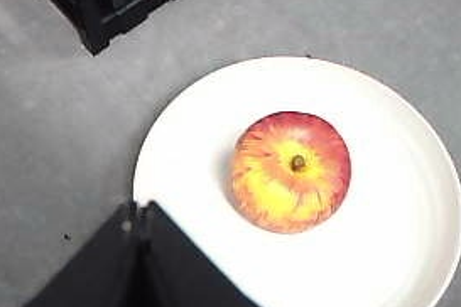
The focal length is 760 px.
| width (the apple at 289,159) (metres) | 0.071 |
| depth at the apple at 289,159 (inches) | 18.4 |
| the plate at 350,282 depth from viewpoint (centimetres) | 46.5 |
